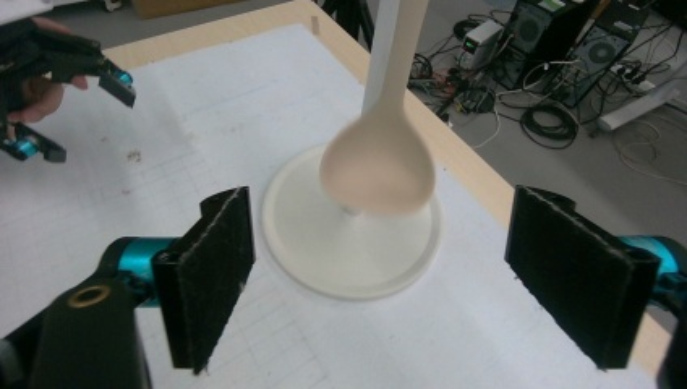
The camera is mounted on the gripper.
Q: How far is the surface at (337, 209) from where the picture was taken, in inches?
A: Looks like 16.0 in.
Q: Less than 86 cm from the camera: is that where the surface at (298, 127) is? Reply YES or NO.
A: YES
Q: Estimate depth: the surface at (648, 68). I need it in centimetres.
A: The camera is 168.3 cm from the surface at (648, 68).
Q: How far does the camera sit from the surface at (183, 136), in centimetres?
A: Around 46.7 cm.
